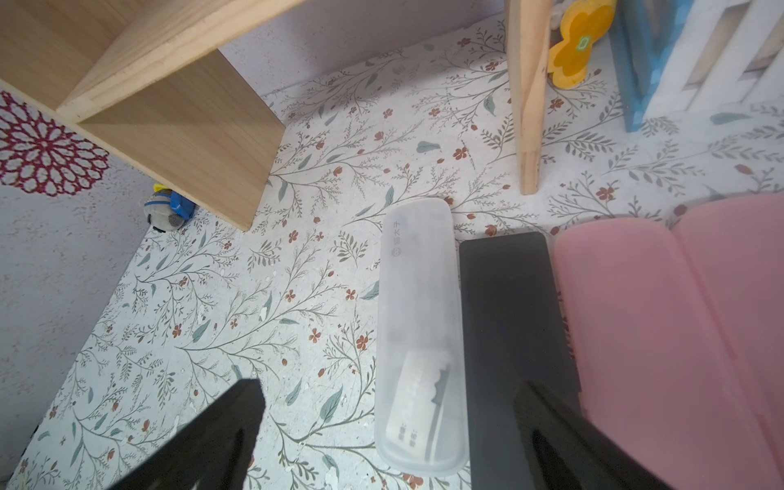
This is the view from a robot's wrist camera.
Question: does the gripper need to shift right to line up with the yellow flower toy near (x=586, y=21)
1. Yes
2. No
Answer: 1

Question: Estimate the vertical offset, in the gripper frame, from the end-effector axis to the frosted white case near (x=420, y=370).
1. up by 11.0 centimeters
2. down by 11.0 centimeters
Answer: 2

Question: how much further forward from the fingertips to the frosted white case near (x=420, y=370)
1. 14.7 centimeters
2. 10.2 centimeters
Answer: 2

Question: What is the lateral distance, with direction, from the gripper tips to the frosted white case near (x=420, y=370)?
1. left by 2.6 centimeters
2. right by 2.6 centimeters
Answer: 2

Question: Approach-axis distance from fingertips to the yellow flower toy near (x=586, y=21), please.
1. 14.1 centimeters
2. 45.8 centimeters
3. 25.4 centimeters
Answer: 3

